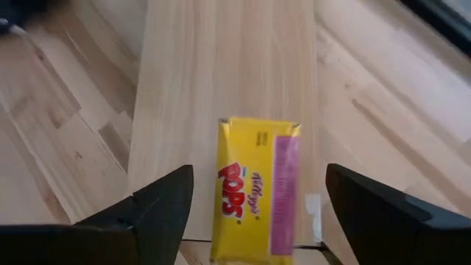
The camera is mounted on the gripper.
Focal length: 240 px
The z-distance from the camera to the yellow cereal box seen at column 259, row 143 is 11 centimetres.
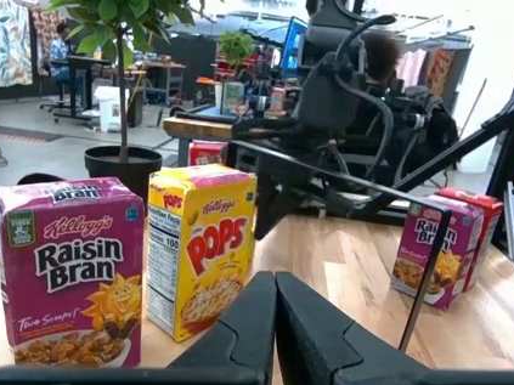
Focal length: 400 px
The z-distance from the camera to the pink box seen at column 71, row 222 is 21 centimetres.
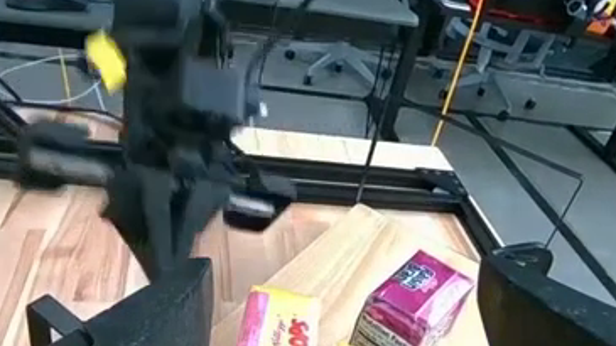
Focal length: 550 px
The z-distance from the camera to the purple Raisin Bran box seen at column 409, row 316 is 30 centimetres.
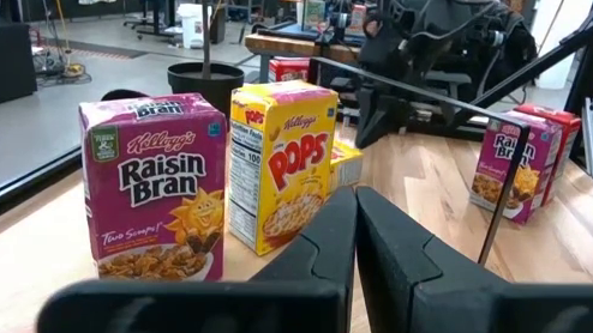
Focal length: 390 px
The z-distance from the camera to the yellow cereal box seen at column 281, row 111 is 27 centimetres.
